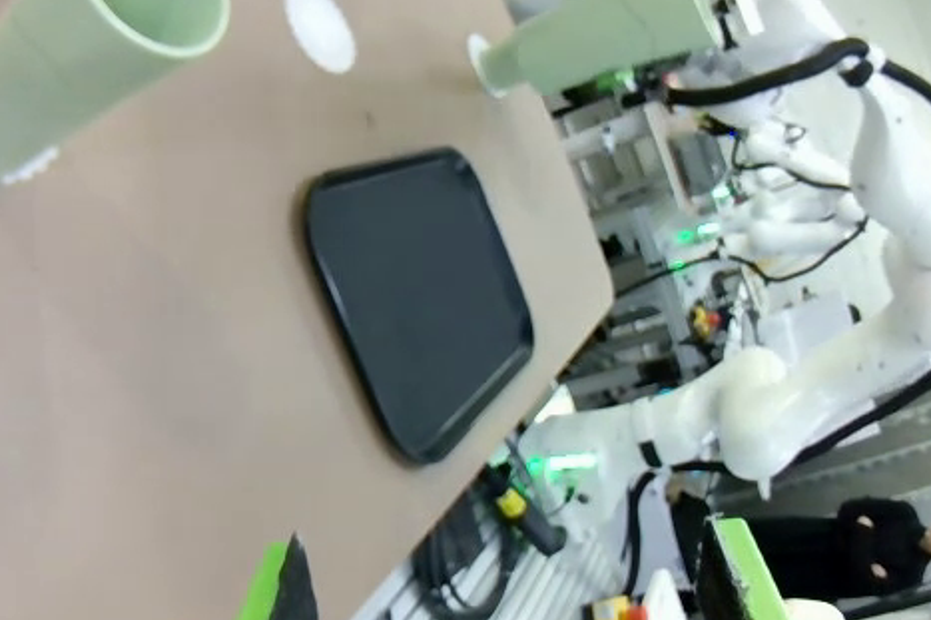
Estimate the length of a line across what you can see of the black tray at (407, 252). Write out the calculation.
Physical span ≈ 25.8 cm
Edge pixels: (373, 166), (474, 418)
Span in pixels = sqrt((474 - 373)^2 + (418 - 166)^2) = 271 px
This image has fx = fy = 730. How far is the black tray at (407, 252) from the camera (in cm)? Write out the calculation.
Depth = focal length * physical span / span in pixels = 730 * 25.8 / 271 = 69.5 cm
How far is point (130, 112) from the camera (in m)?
0.44
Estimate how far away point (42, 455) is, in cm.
32.8
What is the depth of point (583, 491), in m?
1.09
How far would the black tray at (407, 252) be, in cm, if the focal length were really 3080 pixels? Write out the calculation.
Depth = focal length * physical span / span in pixels = 3080 * 25.8 / 271 = 293.2 cm
